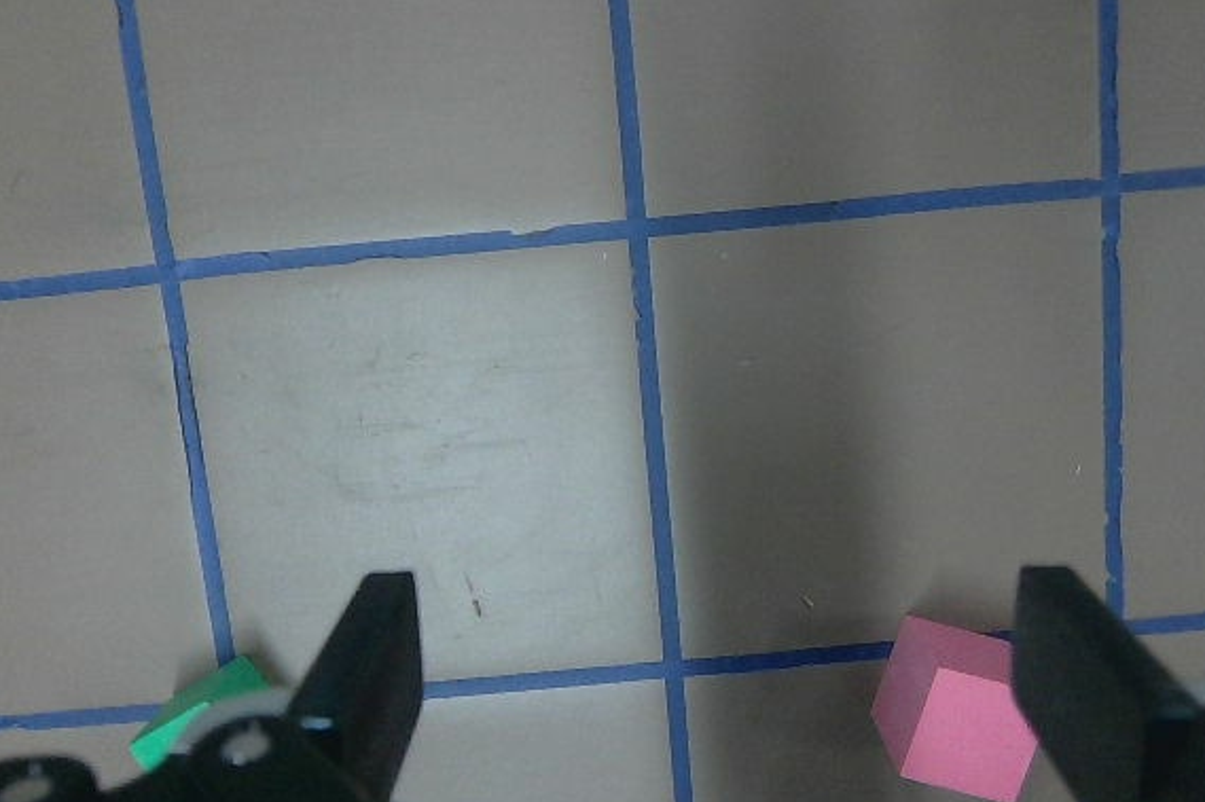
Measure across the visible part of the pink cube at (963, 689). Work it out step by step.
Physical size ~ 7.9 cm
Edge pixels: (938, 786), (978, 635)
Apparent size = sqrt((978 - 938)**2 + (786 - 635)**2) = 156 px
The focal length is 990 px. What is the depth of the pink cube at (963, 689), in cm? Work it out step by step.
Depth = focal length * physical size / apparent size = 990 * 7.9 / 156 = 50.1 cm
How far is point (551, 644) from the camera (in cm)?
54.1
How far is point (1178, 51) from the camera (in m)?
0.49
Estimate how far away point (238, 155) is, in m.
0.50
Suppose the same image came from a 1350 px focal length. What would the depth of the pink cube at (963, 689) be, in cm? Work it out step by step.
Depth = focal length * physical size / apparent size = 1350 * 7.9 / 156 = 68.4 cm
